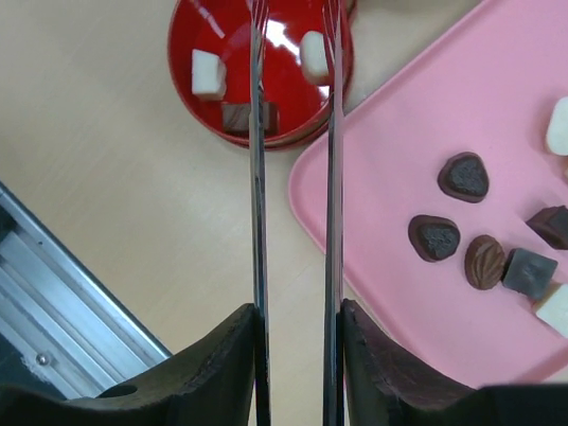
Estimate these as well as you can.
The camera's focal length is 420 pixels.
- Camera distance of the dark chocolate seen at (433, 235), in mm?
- about 263 mm
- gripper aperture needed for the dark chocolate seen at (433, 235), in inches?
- about 1.3 in
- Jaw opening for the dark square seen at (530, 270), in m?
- about 0.028 m
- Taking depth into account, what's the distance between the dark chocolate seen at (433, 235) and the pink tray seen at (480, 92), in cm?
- about 9.6 cm
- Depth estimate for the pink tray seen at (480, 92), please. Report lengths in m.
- about 0.263 m
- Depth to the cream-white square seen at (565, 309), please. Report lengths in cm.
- about 26.0 cm
